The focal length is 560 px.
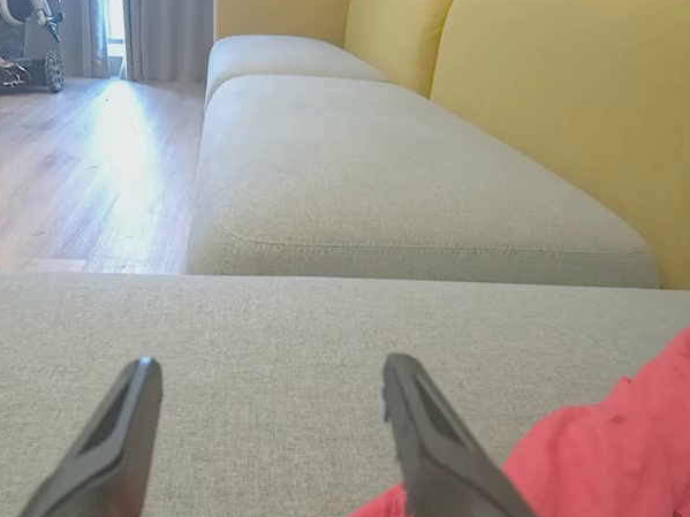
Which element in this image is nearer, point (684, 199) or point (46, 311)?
point (46, 311)

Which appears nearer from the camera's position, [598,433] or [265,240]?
[598,433]

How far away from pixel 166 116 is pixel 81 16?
4.143 ft

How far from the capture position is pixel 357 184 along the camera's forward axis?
0.73m

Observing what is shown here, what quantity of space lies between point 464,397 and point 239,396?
4.90 inches

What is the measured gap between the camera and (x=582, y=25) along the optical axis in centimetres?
100.7

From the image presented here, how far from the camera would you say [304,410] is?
0.29m

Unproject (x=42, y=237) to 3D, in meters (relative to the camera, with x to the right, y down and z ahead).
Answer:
(-0.746, -0.056, 1.315)

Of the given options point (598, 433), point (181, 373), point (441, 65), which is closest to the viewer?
point (598, 433)

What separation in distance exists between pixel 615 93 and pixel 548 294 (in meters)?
0.55

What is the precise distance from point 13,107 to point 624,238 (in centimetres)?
274.0

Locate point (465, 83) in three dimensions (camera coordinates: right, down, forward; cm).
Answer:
(28.1, -41.2, 144.0)

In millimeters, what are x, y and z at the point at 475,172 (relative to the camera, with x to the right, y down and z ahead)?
(175, -116, 821)

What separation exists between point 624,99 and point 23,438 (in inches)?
35.17

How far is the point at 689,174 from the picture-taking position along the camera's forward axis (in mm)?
752

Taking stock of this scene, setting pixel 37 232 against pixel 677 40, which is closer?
pixel 677 40

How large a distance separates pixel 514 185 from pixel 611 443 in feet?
2.00

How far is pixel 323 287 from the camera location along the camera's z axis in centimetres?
44.9

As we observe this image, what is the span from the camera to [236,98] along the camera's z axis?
1248mm

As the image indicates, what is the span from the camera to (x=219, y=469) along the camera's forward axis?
0.806 feet

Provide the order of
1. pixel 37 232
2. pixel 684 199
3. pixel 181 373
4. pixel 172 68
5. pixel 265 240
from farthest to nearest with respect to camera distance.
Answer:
pixel 172 68 → pixel 37 232 → pixel 684 199 → pixel 265 240 → pixel 181 373

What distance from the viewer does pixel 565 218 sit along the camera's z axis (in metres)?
0.73

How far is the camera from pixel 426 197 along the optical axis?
71.7 cm
